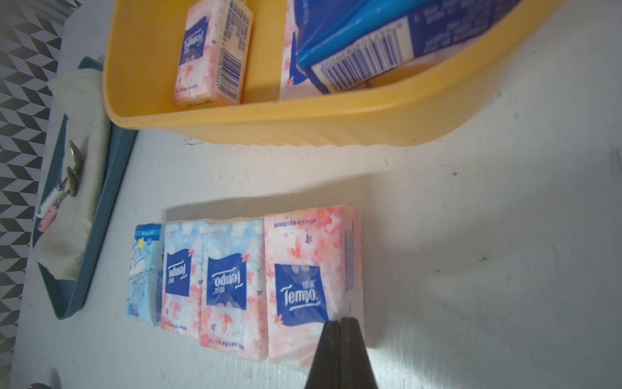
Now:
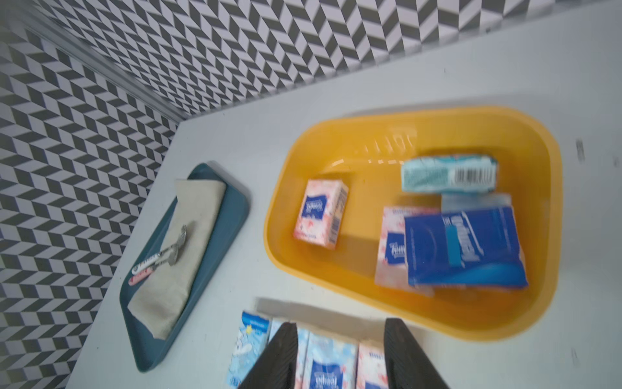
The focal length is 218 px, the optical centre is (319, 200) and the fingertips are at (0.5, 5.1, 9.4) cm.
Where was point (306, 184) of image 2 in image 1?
[186, 17]
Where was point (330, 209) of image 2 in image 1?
[213, 35]
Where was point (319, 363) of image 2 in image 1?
[217, 259]
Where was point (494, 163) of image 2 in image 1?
out of view
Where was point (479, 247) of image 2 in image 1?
out of view
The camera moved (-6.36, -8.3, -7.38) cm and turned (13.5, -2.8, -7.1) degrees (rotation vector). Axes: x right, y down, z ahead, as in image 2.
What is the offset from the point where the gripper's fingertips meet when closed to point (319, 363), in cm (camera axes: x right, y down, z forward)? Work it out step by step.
Match in image 1: (217, 259)
Lens distortion: small
Corrected for the turn = (217, 259) rotated by (-13.5, 2.8, 7.1) degrees = (211, 303)
Shift in x = 211 - 319 = -108 px
Pixels from centre = 211 - 319 = -108 px
Depth = (focal length × move right - pixels from centre × move ahead) / shift = (218 × (-6.36) - (-108) × (-7.38)) / (-108) = (-1386.48 - 797.04) / (-108) = -2183.52 / (-108) = 20.2 cm
Right of the camera ≈ -0.1 cm
Down from the camera ≈ 14.1 cm
Offset = (right, down, depth) - fingertips = (-0.1, 14.1, 20.2) - (0.5, 5.1, 9.4) = (-0.6, 9.0, 10.8) cm
If I closed now, would that point be between the fingertips? no
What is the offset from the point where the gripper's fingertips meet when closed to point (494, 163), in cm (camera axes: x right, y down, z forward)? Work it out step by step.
Match in image 1: out of view, so can't triangulate
Depth by eye ≈ 16.6 cm
Right of the camera = (x - centre x) × depth / focal length = (494 - 319) × 16.6 / 218 = 13.3 cm
Down from the camera = (y - centre y) × depth / focal length = (163 - 200) × 16.6 / 218 = -2.8 cm
Offset = (right, down, depth) - fingertips = (13.3, -2.8, 16.6) - (0.5, 5.1, 9.4) = (12.8, -7.9, 7.2) cm
If I closed now, would that point be between the fingertips? no
